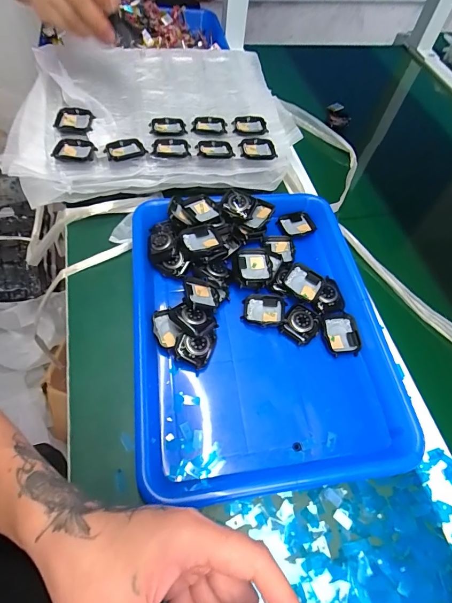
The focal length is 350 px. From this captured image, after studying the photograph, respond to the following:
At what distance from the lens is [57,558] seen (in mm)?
187

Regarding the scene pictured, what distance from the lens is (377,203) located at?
208.0cm

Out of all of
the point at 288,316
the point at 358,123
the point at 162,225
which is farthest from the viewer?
the point at 358,123

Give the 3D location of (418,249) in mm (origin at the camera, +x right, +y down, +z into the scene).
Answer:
(1265, -343, 2309)

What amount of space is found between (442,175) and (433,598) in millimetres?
2169

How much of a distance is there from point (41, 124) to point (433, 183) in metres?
2.136

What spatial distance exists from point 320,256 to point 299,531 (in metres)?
0.290

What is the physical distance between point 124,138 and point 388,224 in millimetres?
2027

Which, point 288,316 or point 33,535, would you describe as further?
point 288,316

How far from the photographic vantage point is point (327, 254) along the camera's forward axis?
0.435 m

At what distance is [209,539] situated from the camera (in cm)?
18.4

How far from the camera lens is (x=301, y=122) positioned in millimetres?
581

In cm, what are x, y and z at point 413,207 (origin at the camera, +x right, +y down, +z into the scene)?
(113.8, -56.8, 212.3)

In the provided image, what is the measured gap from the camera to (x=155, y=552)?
0.594ft

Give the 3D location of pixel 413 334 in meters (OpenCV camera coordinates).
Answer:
(0.290, 0.051, 0.541)

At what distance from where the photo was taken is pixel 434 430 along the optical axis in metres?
0.342

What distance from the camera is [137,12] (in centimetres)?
60.3

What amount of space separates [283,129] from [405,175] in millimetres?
1839

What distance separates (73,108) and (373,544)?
577 mm

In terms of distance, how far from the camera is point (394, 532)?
29.4cm

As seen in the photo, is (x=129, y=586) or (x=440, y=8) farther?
(x=440, y=8)

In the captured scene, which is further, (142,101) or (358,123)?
(358,123)

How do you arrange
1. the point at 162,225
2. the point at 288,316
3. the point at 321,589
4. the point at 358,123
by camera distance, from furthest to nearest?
the point at 358,123, the point at 162,225, the point at 288,316, the point at 321,589
